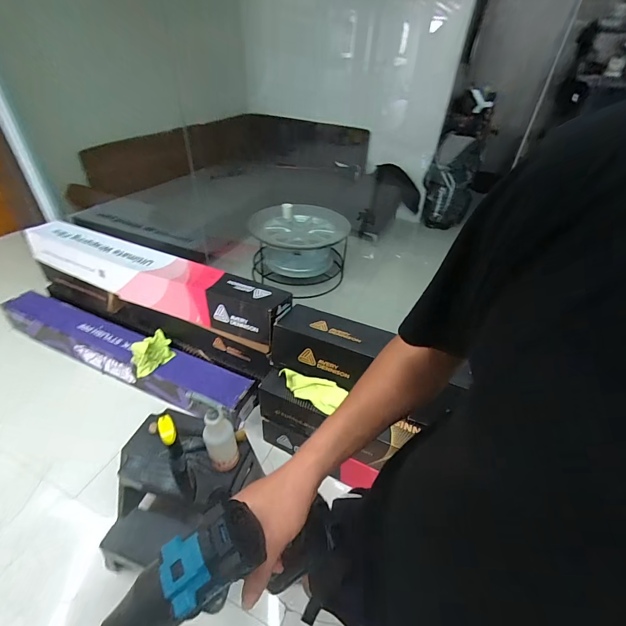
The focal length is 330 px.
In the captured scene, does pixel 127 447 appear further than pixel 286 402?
No

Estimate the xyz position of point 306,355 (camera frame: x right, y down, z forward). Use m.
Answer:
(-0.025, 0.165, 1.282)

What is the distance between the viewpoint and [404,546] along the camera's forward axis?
411mm

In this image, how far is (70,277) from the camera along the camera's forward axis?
71.80 inches

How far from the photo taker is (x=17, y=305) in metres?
1.906

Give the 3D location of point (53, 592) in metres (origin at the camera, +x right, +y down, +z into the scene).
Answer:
(-0.870, 0.937, 1.100)

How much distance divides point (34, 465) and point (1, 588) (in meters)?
0.434

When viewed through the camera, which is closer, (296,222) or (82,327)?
(82,327)

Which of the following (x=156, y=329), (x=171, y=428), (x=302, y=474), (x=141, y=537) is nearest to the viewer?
(x=302, y=474)

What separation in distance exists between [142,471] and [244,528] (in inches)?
35.44

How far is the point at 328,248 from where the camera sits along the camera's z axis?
7.067 feet

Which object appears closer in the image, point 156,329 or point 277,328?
point 277,328

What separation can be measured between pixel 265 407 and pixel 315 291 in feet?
4.135

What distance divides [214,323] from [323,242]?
1.034 metres

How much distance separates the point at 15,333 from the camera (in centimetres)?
195.1

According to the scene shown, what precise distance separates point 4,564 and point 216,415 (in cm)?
104.7

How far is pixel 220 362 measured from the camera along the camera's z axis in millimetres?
1640

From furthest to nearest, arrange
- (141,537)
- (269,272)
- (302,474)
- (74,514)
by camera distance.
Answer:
1. (269,272)
2. (74,514)
3. (141,537)
4. (302,474)

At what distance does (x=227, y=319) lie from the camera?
4.578ft

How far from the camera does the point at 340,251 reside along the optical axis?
94.02 inches

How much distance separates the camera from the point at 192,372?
1.620 metres

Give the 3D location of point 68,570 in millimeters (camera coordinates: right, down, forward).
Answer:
(-868, 912, 1162)

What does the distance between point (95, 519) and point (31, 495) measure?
0.849 ft
